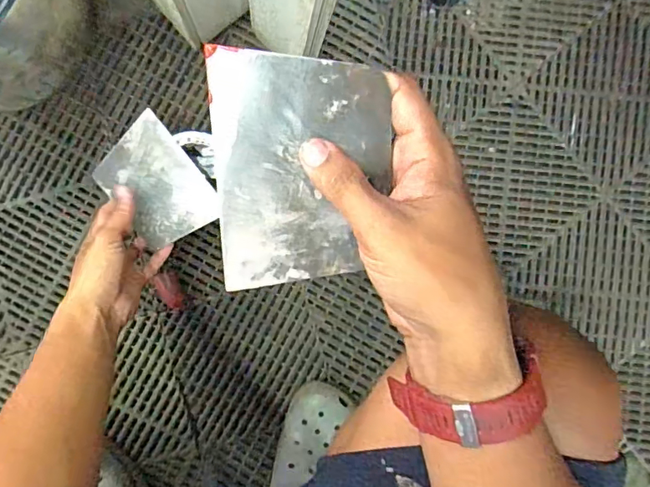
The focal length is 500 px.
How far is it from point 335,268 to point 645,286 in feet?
2.058

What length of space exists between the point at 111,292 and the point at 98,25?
40.0 cm

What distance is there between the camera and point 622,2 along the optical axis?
0.722 meters

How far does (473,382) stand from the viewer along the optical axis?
25.6 centimetres

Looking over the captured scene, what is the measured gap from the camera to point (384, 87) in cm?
26.4

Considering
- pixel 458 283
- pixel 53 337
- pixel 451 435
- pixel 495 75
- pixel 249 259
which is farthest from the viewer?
pixel 495 75

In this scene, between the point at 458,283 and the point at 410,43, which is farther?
the point at 410,43

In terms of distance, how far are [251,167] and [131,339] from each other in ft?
1.631

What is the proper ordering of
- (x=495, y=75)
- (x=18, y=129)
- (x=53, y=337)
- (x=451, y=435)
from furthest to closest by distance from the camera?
(x=495, y=75)
(x=18, y=129)
(x=53, y=337)
(x=451, y=435)

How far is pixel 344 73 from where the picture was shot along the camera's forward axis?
263mm

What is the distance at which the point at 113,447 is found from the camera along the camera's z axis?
27.14 inches

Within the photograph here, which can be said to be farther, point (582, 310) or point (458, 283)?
point (582, 310)

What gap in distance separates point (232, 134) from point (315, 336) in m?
0.479

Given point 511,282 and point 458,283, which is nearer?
point 458,283

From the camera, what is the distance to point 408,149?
0.267 metres

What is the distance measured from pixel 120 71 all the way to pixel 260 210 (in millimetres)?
489

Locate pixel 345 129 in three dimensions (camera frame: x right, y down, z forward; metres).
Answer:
(0.011, -0.063, 0.273)

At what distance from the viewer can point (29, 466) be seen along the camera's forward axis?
320mm

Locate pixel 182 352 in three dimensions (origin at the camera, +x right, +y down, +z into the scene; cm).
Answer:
(-19.9, 15.0, 69.4)

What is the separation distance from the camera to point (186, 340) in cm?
69.1

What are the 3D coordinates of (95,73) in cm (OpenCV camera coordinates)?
(-31.6, -23.4, 64.3)

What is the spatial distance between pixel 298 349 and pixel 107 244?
1.078 feet

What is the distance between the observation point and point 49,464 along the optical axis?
0.330 metres
